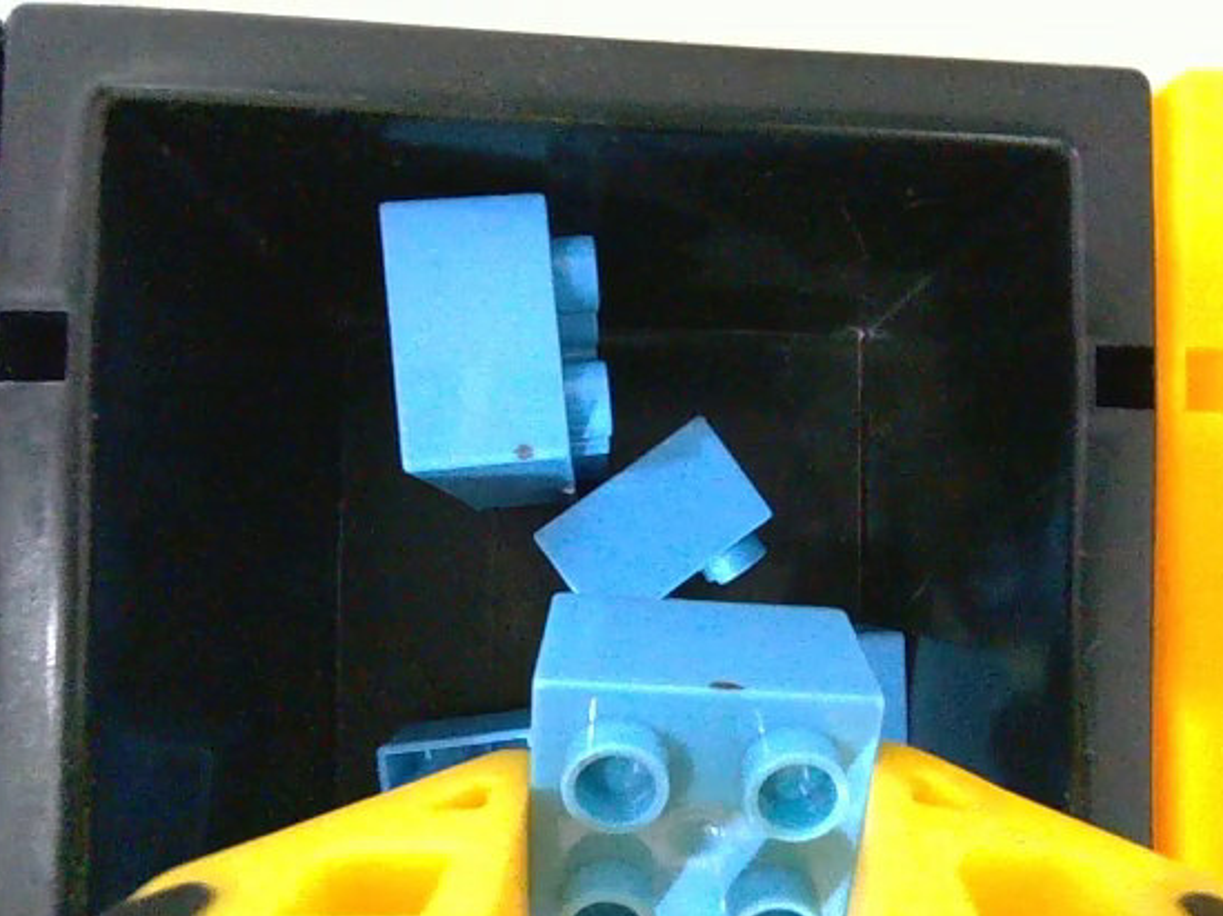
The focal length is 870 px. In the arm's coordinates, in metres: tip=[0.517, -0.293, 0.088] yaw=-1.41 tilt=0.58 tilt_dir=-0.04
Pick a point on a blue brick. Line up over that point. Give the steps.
Blue brick: at (708, 692)
Where the gripper would land: (692, 801)
Gap right in the picture ≈ -0.001 m
Gap up in the picture ≈ 0.014 m
Picture right, in the arm's axes = (cos(yaw), sin(yaw)) = (cos(-1.41), sin(-1.41)) = (0.160, -0.987)
Picture up, in the arm's axes = (-sin(yaw), cos(yaw)) = (0.987, 0.160)
Move = gap right × picture right + gap up × picture up = -0.001 × (0.160, -0.987) + 0.014 × (0.987, 0.160) = (0.014, 0.003) m
Goal = tip + move = (0.517, -0.293) + (0.014, 0.003) = (0.531, -0.290) m
Distance to move = √(0.014² + 0.003²) = 0.014 m
Lined up already (within 0.02 m)? 0.014 < 0.02, so yes
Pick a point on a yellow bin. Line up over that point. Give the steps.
Yellow bin: at (1221, 445)
Where the gripper would land: (692, 801)
Gap right in the picture ≈ 0.056 m
Gap up in the picture ≈ 0.039 m
Picture right, in the arm's axes = (cos(yaw), sin(yaw)) = (cos(-1.41), sin(-1.41)) = (0.160, -0.987)
Picture up, in the arm's axes = (-sin(yaw), cos(yaw)) = (0.987, 0.160)
Move = gap right × picture right + gap up × picture up = 0.056 × (0.160, -0.987) + 0.039 × (0.987, 0.160) = (0.047, -0.049) m
Goal = tip + move = (0.517, -0.293) + (0.047, -0.049) = (0.564, -0.342) m
Distance to move = √(0.047² + (-0.049)²) = 0.068 m
Lined up already (within 0.02 m)? 0.068 ≥ 0.02, so no
